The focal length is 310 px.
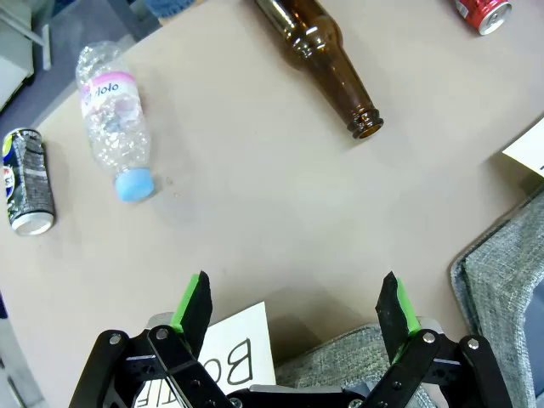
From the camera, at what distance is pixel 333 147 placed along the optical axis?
0.222 meters

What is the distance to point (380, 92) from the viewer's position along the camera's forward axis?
0.220 metres

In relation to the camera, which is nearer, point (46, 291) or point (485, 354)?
point (485, 354)

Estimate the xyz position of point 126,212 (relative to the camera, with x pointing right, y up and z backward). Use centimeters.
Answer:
(-13.3, 0.6, -24.7)

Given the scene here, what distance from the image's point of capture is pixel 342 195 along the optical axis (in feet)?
0.720

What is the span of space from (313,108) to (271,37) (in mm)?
80

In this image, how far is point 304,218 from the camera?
0.222 meters

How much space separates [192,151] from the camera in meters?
0.239

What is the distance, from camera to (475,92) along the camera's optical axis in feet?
0.676

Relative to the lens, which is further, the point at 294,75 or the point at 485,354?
the point at 294,75

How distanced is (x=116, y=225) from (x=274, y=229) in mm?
145

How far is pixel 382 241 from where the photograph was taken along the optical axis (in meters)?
0.215

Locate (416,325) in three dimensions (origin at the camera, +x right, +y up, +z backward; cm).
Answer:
(5.2, -3.9, -10.3)

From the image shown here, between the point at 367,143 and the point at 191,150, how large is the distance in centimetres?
13.9

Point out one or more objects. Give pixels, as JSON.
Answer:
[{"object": "silver can", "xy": [25, 180]}]

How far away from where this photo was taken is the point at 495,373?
73 millimetres
